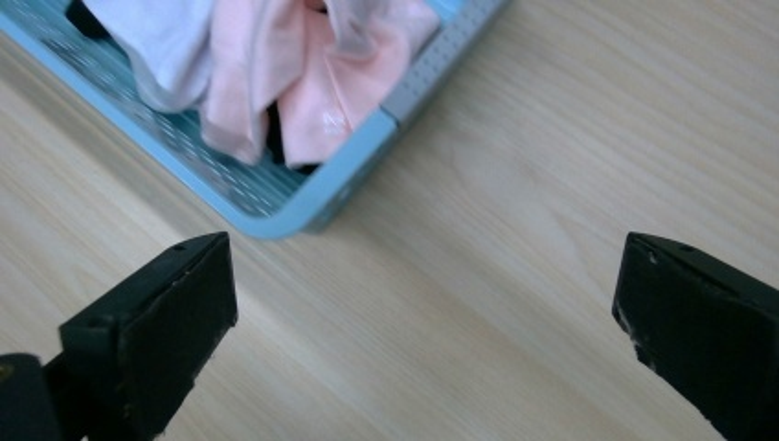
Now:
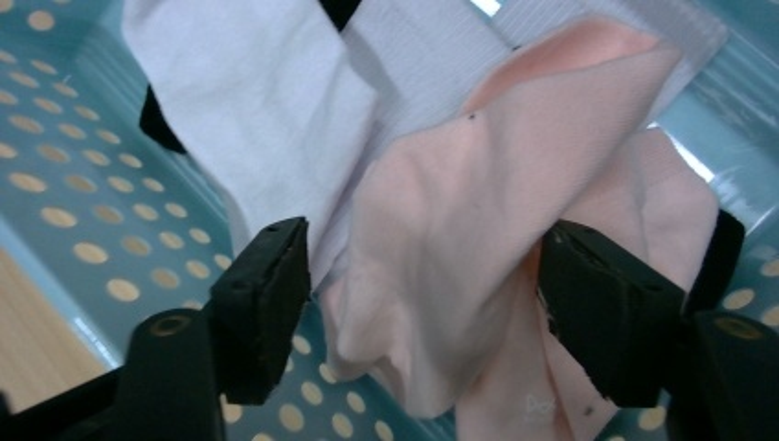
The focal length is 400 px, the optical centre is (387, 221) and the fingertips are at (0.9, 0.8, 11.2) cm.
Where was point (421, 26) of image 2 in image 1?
out of view
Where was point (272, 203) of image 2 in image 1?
[161, 45]
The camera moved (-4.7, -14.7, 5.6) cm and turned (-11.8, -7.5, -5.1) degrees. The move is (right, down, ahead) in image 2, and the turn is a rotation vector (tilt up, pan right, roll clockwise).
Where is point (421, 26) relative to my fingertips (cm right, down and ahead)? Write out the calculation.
In image 1: out of view, so can't triangulate
Depth ≈ 14.4 cm
Right of the camera = (x - centre x) × depth / focal length = (421 - 387) × 14.4 / 400 = 1.2 cm
Down from the camera = (y - centre y) × depth / focal length = (26 - 221) × 14.4 / 400 = -7.0 cm
Offset = (right, down, depth) - fingertips = (1.2, -7.0, 14.4) - (0.9, 0.8, 11.2) = (0.3, -7.8, 3.2) cm
Is that point where the fingertips would close? no
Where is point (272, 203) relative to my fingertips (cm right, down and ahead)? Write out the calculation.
In image 1: (161, 45)
Lens distortion: small
Without the rotation = (161, 45) rotated by (11.8, 7.5, 5.1) degrees = (224, -68)
Disparity in y = -68 - 203 = -271 px
Pixels from centre = -68 - 221 = -289 px
Depth = (focal length × move down - pixels from centre × move ahead) / disparity = (400 × (-14.7) - (-289) × 5.6) / (-271) = (-5880 - (-1618.4)) / (-271) = -4261.6 / (-271) = 15.7 cm
Right of the camera = (x - centre x) × depth / focal length = (272 - 387) × 15.7 / 400 = -4.5 cm
Down from the camera = (y - centre y) × depth / focal length = (203 - 221) × 15.7 / 400 = -0.7 cm
Offset = (right, down, depth) - fingertips = (-4.5, -0.7, 15.7) - (0.9, 0.8, 11.2) = (-5.4, -1.5, 4.5) cm
Is that point where the fingertips would close? no
